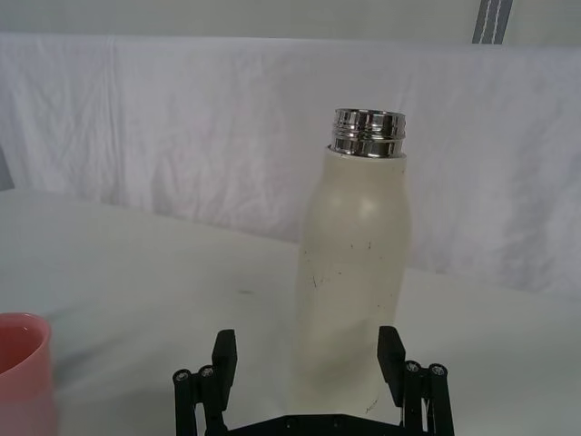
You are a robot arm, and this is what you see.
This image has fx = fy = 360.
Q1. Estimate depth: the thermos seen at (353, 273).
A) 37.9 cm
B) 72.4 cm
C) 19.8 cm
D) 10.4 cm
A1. C

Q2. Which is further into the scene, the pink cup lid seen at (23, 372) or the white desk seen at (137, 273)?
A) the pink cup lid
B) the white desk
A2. B

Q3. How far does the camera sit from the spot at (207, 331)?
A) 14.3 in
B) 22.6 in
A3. A

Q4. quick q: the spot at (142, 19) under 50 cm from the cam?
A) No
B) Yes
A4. A

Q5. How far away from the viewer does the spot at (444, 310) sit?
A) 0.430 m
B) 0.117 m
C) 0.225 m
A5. A

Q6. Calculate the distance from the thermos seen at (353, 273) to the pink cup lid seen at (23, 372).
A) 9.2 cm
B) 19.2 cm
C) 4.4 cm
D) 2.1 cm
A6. B

